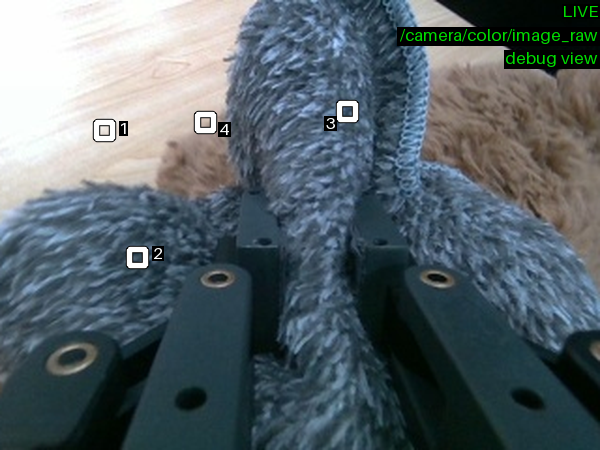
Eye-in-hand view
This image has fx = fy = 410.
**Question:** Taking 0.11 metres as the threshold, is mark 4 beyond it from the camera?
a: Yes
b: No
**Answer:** a: Yes

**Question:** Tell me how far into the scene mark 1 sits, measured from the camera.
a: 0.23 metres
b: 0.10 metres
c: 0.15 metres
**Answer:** a: 0.23 metres

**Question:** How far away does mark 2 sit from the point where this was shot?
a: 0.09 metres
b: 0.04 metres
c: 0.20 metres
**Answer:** a: 0.09 metres

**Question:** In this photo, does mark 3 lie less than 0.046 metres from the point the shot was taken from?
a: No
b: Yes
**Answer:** a: No

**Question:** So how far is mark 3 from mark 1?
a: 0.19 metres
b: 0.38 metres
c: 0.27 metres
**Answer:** a: 0.19 metres

